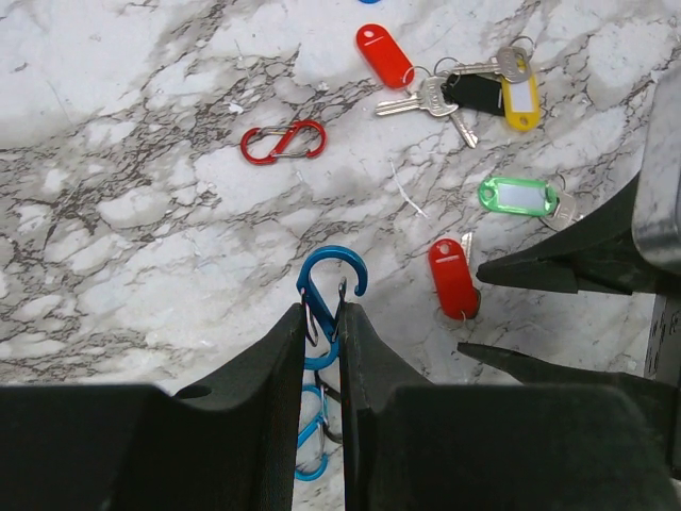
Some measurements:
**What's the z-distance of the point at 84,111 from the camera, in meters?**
0.245 m

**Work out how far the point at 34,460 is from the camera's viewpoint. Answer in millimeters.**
30 mm

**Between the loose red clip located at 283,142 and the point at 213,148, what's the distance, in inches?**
1.7 in

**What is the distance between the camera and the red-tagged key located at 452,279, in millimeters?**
246 mm

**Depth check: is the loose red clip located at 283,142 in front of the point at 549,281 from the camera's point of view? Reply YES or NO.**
NO

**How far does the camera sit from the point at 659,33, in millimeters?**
283 mm

